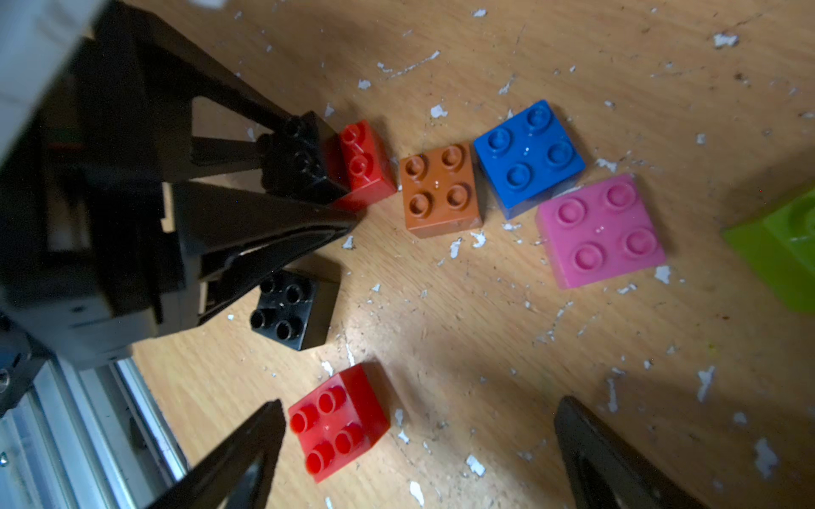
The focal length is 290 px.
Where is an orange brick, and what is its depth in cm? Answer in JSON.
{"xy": [439, 197], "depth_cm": 12.0}
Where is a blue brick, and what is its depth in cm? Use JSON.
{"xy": [530, 158], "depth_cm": 11.1}
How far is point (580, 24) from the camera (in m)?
0.131
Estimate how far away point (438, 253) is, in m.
0.137
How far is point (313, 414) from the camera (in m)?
0.123
